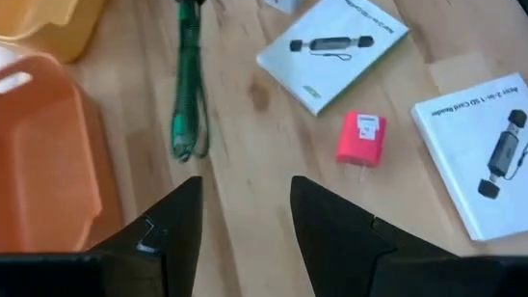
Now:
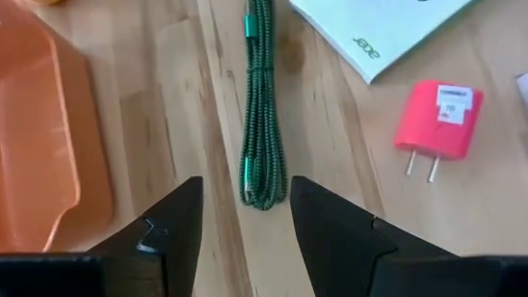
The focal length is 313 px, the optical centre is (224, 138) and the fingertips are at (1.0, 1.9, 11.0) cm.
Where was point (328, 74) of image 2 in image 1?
[287, 111]
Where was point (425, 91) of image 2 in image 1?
[350, 118]
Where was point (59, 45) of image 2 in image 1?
[81, 94]
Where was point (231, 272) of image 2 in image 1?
[223, 268]
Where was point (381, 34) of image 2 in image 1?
[320, 82]
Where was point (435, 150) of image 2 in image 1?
[362, 158]
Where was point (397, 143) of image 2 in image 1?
[338, 155]
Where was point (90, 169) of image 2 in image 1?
[105, 190]
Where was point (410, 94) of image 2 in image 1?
[344, 122]
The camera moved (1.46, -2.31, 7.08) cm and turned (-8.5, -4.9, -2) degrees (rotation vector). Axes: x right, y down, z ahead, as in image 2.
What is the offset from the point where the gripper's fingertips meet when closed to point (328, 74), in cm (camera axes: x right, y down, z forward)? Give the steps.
In image 1: (287, 111)
Lens distortion: small
Corrected for the turn = (287, 111) rotated by (8.5, 4.9, 2) degrees = (319, 65)
Shift in x = 319 − 328 = -9 px, too small to triangulate
Estimated depth ≈ 22.1 cm
Right of the camera = (x − centre x) × depth / focal length = (328 − 224) × 22.1 / 313 = 7.3 cm
Down from the camera = (y − centre y) × depth / focal length = (74 − 138) × 22.1 / 313 = -4.5 cm
From the fingertips = (right, down, depth) − fingertips = (7.3, -4.5, 22.1) − (1.0, 1.9, 11.0) = (6.3, -6.4, 11.1) cm
Between the fingers? no
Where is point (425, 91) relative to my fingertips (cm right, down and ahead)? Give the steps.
In image 1: (350, 118)
Lens distortion: small
Corrected for the turn = (350, 118) rotated by (8.5, 4.9, 2) degrees = (387, 74)
Shift in x = 387 − 425 = -38 px
Pixels from centre = 387 − 224 = 163 px
Depth = (focal length × move right − pixels from centre × move ahead) / shift = (313 × 1.46 − 163 × 7.08) / (-38) = (456.98 − 1154.04) / (-38) = -697.06 / (-38) = 18.3 cm
Right of the camera = (x − centre x) × depth / focal length = (425 − 224) × 18.3 / 313 = 11.8 cm
Down from the camera = (y − centre y) × depth / focal length = (91 − 138) × 18.3 / 313 = -2.7 cm
From the fingertips = (right, down, depth) − fingertips = (11.8, -2.7, 18.3) − (1.0, 1.9, 11.0) = (10.8, -4.6, 7.3) cm
Between the fingers? no
